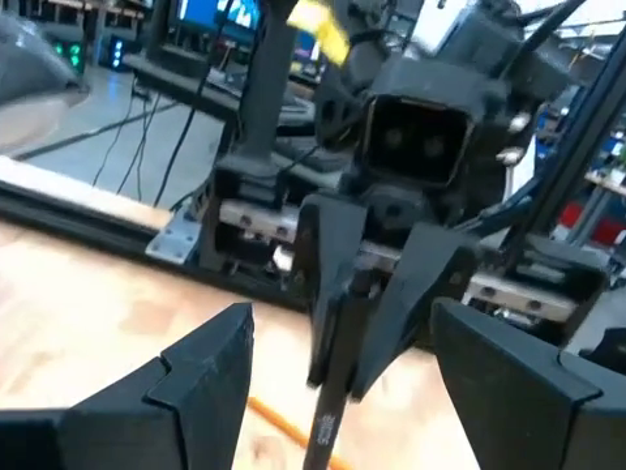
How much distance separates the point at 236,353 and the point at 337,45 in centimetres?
31.2

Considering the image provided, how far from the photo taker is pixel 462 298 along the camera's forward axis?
0.179m

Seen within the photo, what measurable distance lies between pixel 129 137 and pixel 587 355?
144.26 inches

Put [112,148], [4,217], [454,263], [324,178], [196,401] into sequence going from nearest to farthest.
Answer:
[196,401], [454,263], [4,217], [324,178], [112,148]

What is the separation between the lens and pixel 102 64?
202.21 inches

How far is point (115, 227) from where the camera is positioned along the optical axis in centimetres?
56.2

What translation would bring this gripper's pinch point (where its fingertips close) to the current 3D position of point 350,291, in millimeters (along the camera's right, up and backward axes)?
(4, 3, -15)

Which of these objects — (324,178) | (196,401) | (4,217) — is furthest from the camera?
(324,178)

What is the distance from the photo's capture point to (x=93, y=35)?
487.4 cm

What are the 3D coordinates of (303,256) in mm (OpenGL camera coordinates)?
(-5, -10, -199)

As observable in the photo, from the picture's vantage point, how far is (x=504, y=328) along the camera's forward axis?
0.277 feet

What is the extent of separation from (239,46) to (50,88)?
0.977m

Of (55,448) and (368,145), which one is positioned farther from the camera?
(368,145)

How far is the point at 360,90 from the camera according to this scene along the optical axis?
286 mm

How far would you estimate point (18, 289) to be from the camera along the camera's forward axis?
41.7 cm

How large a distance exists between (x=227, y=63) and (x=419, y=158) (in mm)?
1088

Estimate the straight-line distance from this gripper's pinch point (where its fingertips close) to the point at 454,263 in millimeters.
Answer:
82

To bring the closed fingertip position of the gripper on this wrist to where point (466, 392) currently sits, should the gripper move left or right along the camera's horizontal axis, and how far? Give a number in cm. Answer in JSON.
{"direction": "right", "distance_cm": 2.5}

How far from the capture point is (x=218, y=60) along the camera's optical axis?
1136 millimetres

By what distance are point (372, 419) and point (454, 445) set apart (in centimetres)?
9.1

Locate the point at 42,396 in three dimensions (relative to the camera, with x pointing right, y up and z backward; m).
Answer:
(-0.214, -0.127, -0.323)

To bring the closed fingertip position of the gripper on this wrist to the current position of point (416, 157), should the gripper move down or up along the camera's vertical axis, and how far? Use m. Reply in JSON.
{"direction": "up", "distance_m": 0.056}

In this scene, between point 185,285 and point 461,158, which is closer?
point 461,158

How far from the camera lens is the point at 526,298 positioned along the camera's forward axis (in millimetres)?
185

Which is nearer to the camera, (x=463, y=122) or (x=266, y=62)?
(x=463, y=122)

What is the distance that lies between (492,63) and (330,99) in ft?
0.384

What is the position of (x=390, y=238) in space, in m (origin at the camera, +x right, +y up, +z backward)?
(0.037, -0.002, -0.204)
